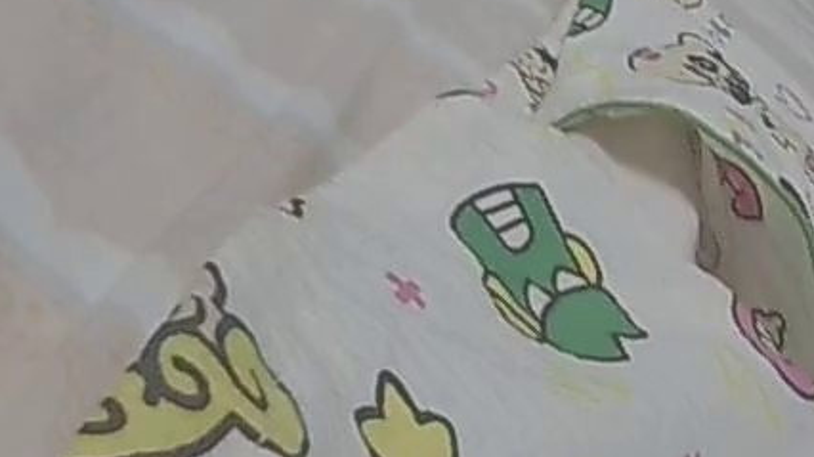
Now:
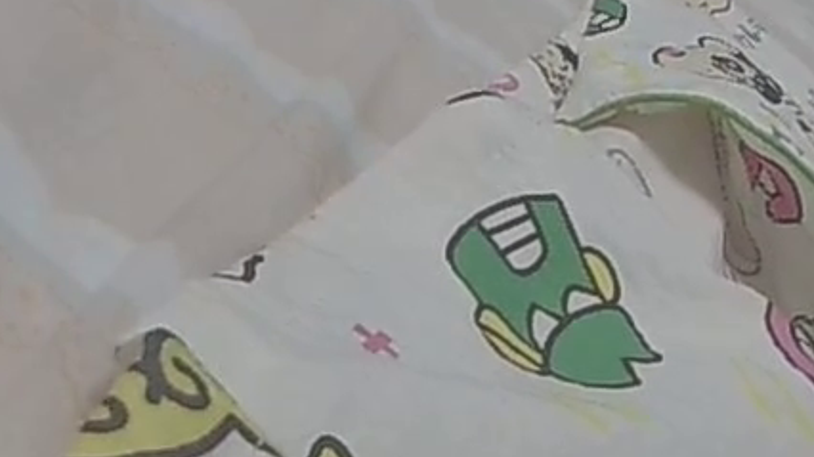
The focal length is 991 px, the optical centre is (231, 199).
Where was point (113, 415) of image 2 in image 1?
[111, 418]
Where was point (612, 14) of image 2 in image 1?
[598, 6]
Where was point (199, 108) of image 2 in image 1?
[189, 123]
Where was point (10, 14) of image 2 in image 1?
[13, 35]
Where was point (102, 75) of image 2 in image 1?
[99, 94]
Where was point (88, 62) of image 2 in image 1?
[86, 81]
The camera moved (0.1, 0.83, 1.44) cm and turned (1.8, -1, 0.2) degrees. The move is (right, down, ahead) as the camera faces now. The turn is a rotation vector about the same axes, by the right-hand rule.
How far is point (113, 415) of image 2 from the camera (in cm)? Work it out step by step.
Match in image 1: (111, 418)
Lens distortion: small
Corrected for the turn = (111, 418) rotated by (-1.8, 1, -0.2) degrees = (129, 451)
Disparity in y = 451 - 415 = 36 px
Pixels from centre = 451 - 199 = 252 px
Depth = (focal length * move down - pixels from centre * move ahead) / disparity = (991 * 0.83 - 252 * 1.44) / 36 = (822.53 - 362.88) / 36 = 459.65 / 36 = 12.8 cm
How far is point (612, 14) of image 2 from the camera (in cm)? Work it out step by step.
Match in image 1: (598, 6)
Lens distortion: too large to triangulate
Estimated depth: about 31.9 cm
